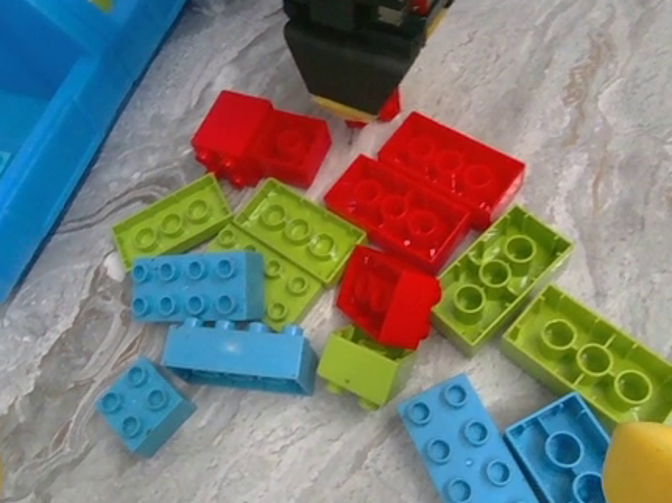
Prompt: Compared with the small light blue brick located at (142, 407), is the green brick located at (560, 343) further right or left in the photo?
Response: Right.

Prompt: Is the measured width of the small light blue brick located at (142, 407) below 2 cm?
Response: No.

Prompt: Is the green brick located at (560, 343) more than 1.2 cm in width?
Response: Yes.

